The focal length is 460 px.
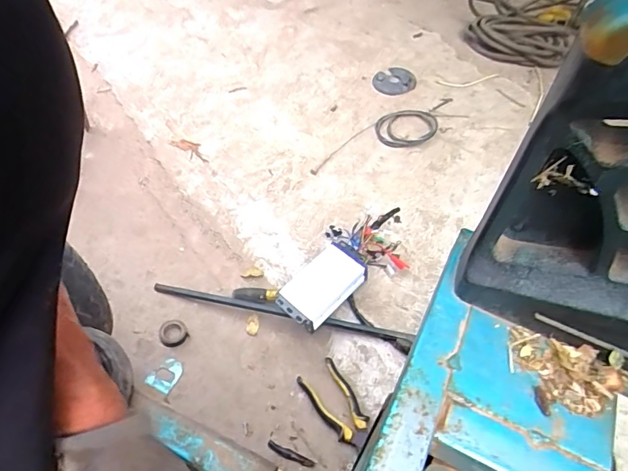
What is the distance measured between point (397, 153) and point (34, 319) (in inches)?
38.43

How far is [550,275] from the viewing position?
0.20 meters

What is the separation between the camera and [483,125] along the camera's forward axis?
114.5cm

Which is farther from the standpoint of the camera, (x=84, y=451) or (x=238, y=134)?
(x=238, y=134)

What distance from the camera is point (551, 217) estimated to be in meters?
0.20

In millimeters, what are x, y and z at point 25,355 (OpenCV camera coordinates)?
(-140, 58, 222)

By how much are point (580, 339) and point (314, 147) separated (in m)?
0.97

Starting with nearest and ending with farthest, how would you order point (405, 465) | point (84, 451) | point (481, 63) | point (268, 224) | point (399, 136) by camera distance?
point (405, 465) < point (84, 451) < point (268, 224) < point (399, 136) < point (481, 63)

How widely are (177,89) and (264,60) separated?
0.869ft

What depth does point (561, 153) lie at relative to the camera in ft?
0.56

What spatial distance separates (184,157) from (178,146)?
0.149ft

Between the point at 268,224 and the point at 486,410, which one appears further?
the point at 268,224

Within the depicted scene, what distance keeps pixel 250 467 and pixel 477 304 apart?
282mm

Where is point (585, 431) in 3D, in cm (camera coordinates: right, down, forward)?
(11.2, 8.1, 18.9)

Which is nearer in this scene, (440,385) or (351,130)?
(440,385)

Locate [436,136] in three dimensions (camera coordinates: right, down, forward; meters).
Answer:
(0.301, -0.244, 1.129)

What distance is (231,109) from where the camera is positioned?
125.5 cm

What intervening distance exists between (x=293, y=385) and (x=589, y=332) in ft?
2.17

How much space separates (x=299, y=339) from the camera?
0.87 metres

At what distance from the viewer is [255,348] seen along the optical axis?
0.86 meters

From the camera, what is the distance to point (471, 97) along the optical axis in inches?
47.74

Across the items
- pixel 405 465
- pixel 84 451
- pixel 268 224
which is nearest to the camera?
pixel 405 465

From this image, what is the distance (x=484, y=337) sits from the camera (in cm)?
21.6
